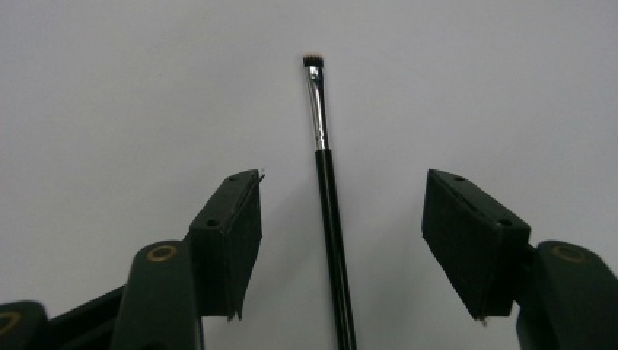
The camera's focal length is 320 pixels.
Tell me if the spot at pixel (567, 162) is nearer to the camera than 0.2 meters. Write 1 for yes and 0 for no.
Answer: 1
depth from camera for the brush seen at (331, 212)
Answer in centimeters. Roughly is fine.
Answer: 14 centimeters
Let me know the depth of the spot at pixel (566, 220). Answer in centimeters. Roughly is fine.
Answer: 14 centimeters
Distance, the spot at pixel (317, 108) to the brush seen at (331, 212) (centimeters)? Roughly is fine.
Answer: 5 centimeters
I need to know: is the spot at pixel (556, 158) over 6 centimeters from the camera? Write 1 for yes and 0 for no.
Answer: 1
